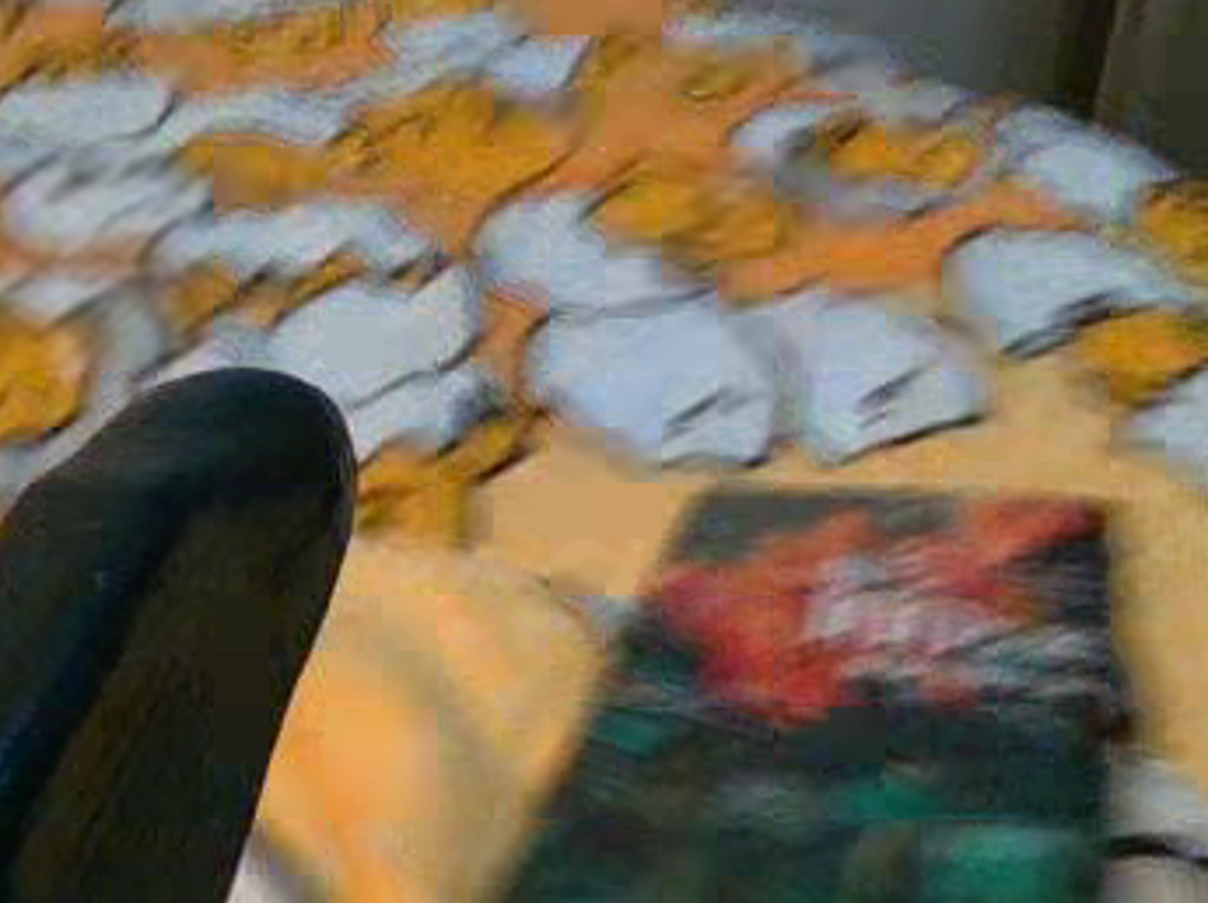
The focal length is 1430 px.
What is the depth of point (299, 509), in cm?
9.3
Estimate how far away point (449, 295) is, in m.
0.635
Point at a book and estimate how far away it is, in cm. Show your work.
Location: (821, 824)
Opposite edges: (565, 771), (1104, 796)
Size in pixels = sqrt((1104 - 565)**2 + (796 - 771)**2) = 540 px
Real size ~ 13.4 cm
Depth = focal length * real size / size in pixels = 1430 * 13.4 / 540 = 35.5 cm
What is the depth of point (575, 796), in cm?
35.5
